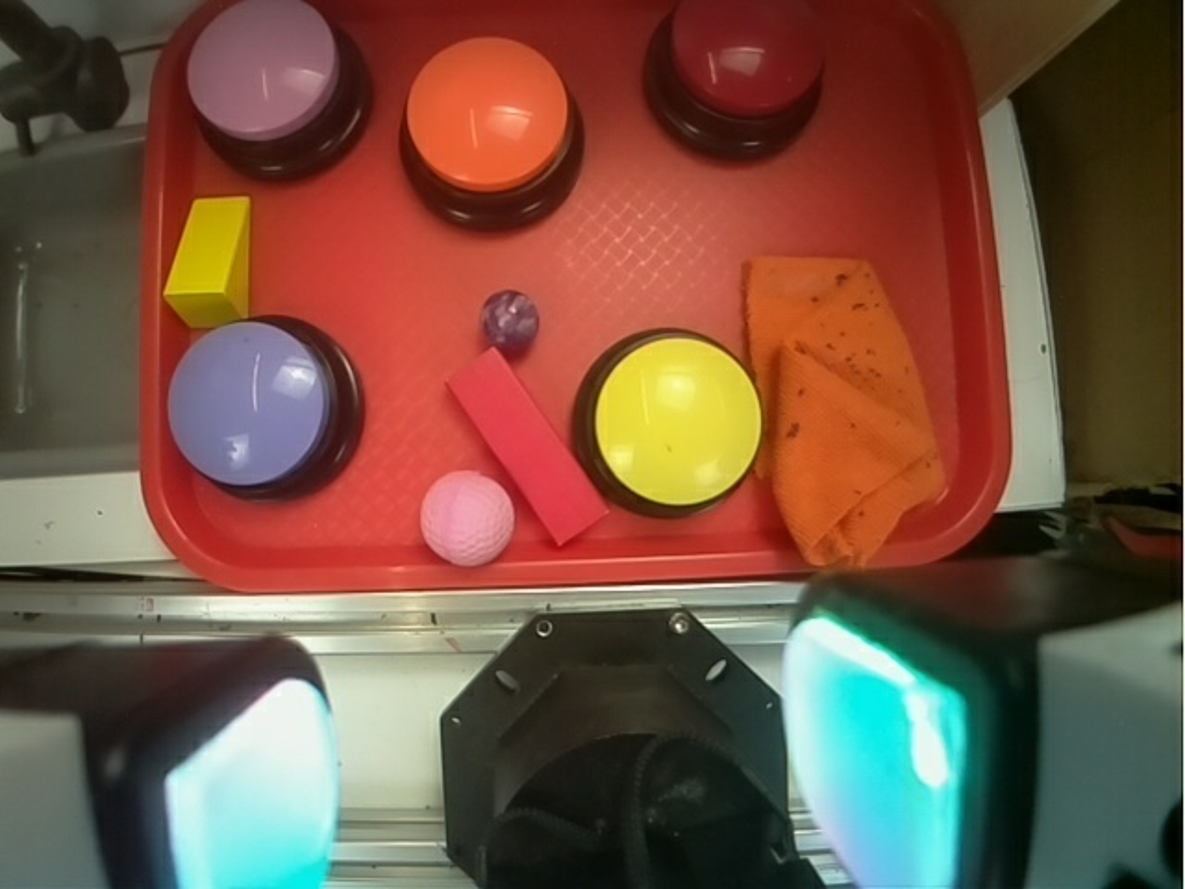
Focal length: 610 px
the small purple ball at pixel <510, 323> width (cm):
3
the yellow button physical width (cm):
8
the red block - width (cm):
3
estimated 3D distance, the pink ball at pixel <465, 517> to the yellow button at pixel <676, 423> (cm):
10
